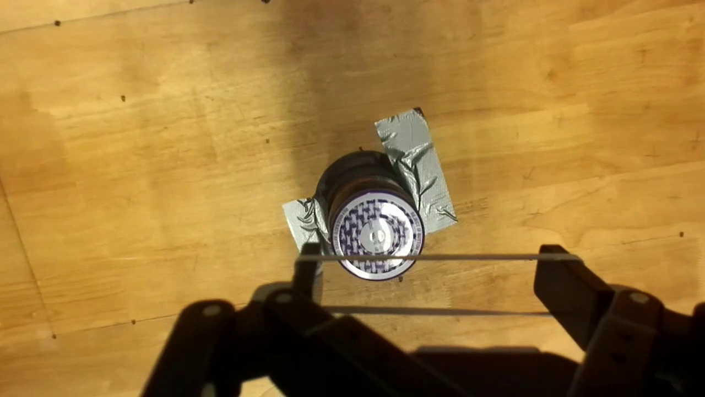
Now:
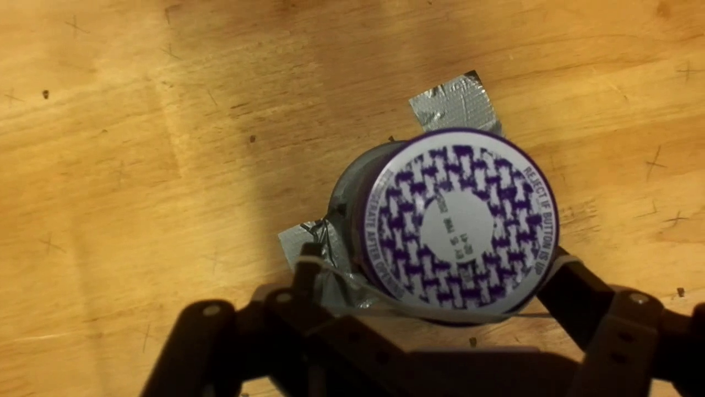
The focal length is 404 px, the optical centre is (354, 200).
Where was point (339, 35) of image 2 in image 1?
[330, 73]
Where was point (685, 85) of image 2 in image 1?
[556, 128]
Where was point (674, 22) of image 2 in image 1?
[557, 84]
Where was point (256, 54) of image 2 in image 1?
[272, 81]
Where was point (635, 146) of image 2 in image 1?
[518, 166]
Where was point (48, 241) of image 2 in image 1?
[129, 199]
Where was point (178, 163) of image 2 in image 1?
[216, 153]
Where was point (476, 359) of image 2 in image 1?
on the gripper
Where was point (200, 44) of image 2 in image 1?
[233, 71]
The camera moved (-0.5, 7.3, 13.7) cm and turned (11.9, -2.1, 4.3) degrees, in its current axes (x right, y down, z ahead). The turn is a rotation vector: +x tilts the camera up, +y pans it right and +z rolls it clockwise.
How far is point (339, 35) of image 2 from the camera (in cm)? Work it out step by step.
Match in image 1: (330, 73)
Lens distortion: small
With the camera's turn undone = (330, 73) rotated by (-11.9, 2.1, -4.3) degrees = (340, 162)
Disparity in y = 162 - 35 = 127 px
Pixels from centre = 162 - 200 = -38 px
Depth = (focal length * move down - pixels from centre * move ahead) / disparity = (404 * 7.3 - (-38) * 13.7) / 127 = (2949.2 - (-520.6)) / 127 = 3469.8 / 127 = 27.3 cm
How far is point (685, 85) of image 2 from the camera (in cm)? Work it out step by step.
Match in image 1: (556, 128)
Lens distortion: small
With the camera's turn undone = (556, 128) rotated by (-11.9, 2.1, -4.3) degrees = (568, 197)
Disparity in x = 568 - 685 = -117 px
Pixels from centre = 568 - 354 = 214 px
Depth = (focal length * move right - pixels from centre * move ahead) / disparity = (404 * (-0.5) - 214 * 13.7) / (-117) = (-202 - 2931.8) / (-117) = -3133.8 / (-117) = 26.8 cm
